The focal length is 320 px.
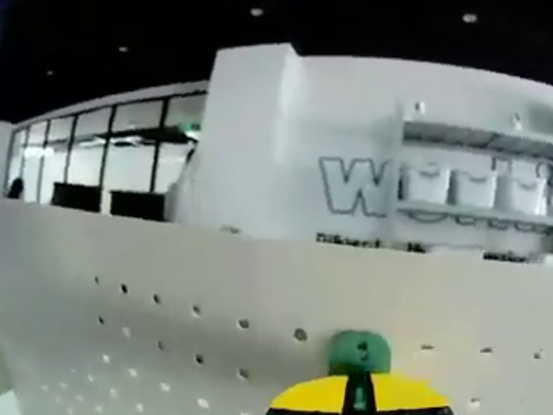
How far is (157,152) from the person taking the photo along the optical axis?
3.841 m

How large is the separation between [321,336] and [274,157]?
2.508m

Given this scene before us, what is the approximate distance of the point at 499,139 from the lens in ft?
5.989

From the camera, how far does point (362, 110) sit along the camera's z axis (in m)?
2.575

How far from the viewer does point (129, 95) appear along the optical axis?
13.172ft

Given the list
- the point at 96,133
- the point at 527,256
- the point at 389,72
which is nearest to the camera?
the point at 527,256

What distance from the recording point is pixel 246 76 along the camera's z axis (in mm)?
2683

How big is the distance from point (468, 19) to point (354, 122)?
1279mm

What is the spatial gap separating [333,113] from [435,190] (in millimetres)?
1232

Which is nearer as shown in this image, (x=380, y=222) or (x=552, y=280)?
(x=552, y=280)

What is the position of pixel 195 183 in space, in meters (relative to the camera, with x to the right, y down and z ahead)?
(-0.697, -0.206, 2.680)

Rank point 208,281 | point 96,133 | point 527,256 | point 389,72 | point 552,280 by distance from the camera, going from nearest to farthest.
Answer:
point 552,280 < point 208,281 < point 527,256 < point 389,72 < point 96,133

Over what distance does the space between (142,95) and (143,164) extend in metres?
0.954

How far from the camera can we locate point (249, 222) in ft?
8.437

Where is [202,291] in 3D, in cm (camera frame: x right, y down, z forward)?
(-3.5, 3.7, 14.2)

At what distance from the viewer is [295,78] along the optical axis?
2747 mm

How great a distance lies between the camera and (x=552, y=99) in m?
1.949

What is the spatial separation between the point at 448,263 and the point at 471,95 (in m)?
2.810

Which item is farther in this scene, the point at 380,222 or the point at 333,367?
the point at 380,222

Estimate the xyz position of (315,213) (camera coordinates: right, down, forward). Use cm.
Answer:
(32.1, 5.1, 266.4)

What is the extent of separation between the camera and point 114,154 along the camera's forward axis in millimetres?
4134

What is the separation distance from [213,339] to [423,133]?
2237mm
